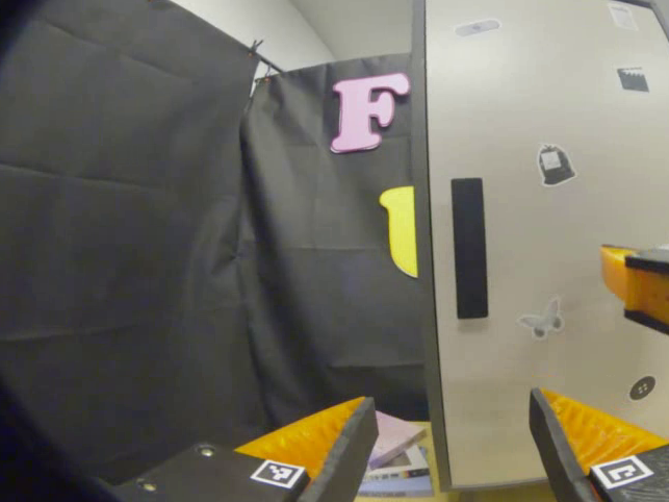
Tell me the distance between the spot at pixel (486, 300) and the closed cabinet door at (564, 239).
113 mm
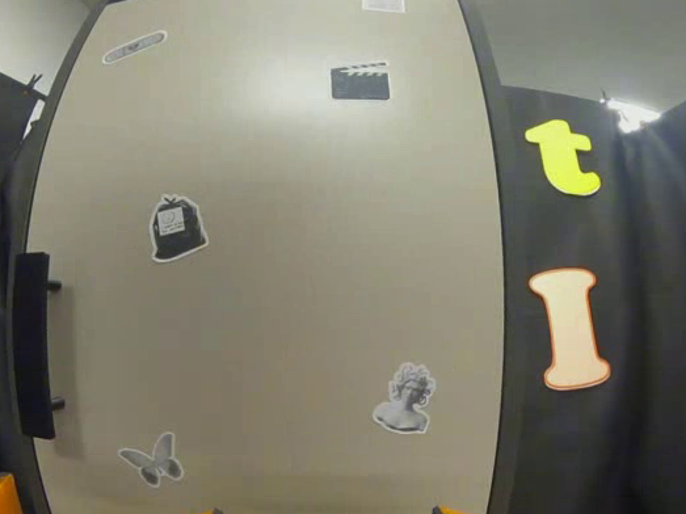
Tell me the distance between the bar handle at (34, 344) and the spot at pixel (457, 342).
292 mm
